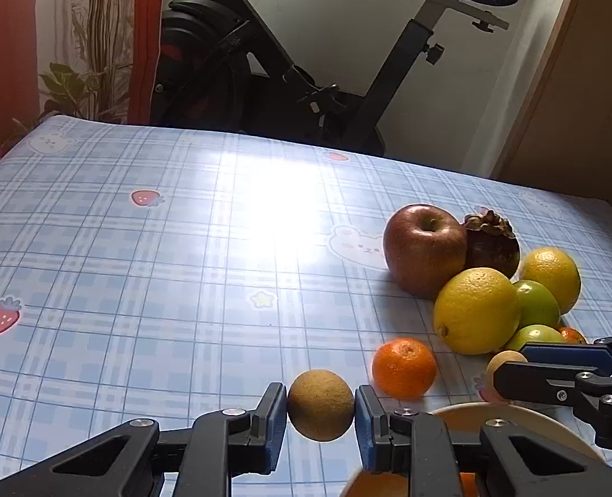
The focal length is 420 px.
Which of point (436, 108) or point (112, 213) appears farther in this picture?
point (436, 108)

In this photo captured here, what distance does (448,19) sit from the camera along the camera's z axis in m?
1.05

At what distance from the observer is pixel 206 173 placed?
38.5 cm

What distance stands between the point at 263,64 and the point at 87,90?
0.44 m

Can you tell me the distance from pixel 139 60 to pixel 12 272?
867 millimetres

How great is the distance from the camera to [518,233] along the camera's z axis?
1.390 ft

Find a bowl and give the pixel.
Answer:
(539,420)

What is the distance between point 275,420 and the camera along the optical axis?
0.11 metres

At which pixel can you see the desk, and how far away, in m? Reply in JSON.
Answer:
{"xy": [102, 262], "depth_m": 0.270}

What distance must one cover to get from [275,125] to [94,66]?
0.51 metres

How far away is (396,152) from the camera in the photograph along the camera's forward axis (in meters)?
1.33

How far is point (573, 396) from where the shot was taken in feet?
0.46

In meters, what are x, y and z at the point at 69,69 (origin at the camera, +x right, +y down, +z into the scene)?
(-0.497, -0.392, 0.735)

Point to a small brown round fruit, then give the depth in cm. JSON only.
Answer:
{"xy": [321, 405], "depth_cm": 13.3}

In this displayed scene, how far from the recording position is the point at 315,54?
48.51 inches

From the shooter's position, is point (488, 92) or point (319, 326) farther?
point (488, 92)

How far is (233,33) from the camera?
0.97 metres

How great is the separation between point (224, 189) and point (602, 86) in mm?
611

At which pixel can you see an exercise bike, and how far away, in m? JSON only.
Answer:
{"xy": [394, 80], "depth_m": 0.942}

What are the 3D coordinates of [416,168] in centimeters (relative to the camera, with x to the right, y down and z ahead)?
(13.4, -10.0, 49.9)

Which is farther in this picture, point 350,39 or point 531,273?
point 350,39
